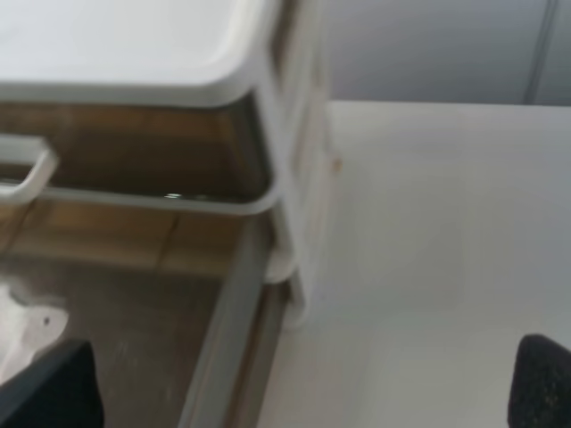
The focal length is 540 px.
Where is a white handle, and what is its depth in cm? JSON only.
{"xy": [19, 149], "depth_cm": 31.5}
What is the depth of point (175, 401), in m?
0.456
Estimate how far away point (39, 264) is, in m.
0.546
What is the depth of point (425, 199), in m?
0.534
